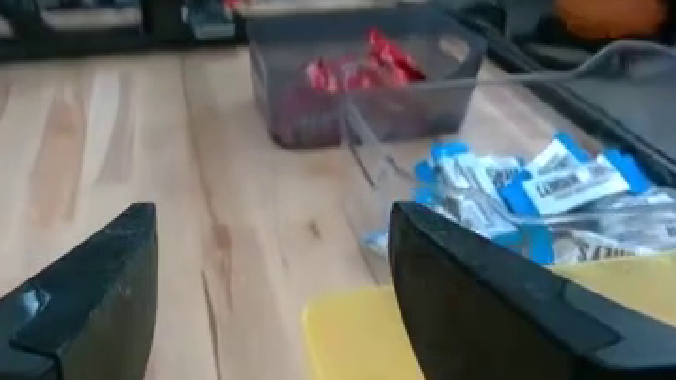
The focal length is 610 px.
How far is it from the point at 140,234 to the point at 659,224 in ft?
1.447

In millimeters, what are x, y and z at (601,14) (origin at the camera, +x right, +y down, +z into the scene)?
(1075, -733, 2683)

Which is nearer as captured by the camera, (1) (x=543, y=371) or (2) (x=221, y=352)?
(1) (x=543, y=371)

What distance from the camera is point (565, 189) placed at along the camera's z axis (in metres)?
0.481

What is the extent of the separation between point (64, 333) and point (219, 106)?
63.5cm

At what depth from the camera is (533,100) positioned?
2.351 ft

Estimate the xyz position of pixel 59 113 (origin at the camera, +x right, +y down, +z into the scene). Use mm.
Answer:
(-312, -84, 646)

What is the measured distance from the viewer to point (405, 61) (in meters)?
0.638

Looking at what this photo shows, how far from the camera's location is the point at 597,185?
0.483 metres

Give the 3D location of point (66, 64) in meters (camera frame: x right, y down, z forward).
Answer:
(-0.367, -0.169, 0.777)

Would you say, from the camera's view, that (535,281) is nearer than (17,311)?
No

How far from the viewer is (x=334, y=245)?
47.1 centimetres

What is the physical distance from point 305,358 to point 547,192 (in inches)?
8.77

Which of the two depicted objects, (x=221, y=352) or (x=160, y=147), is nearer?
(x=221, y=352)

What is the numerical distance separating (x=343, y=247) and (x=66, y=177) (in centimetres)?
26.2

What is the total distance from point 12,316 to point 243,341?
331 mm

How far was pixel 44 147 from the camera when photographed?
1.899 feet

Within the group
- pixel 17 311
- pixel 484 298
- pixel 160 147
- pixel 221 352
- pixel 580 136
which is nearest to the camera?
pixel 17 311

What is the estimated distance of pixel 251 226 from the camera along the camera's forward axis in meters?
0.483

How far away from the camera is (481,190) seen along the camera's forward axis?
0.484 m

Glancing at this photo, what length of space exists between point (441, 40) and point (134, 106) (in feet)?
1.120

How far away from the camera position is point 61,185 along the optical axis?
1.698 ft

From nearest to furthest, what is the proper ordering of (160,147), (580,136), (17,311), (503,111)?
(17,311), (160,147), (580,136), (503,111)
